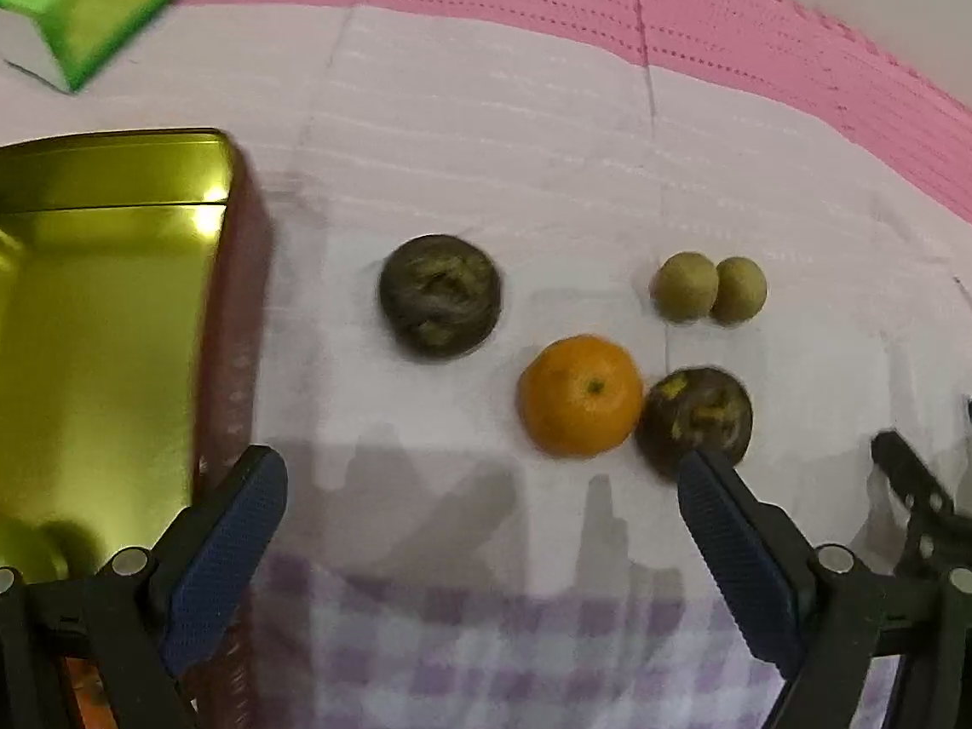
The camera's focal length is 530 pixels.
Which side of the dark wrinkly fruit near (436, 285), right or left from the camera's view, is farther from the green fruit near (687, 282) for a hand to reach in?
left
Approaching the green fruit near (687, 282) to sweep it over to the dark wrinkly fruit near (436, 285): come at it from the left or right, in camera terms?
right
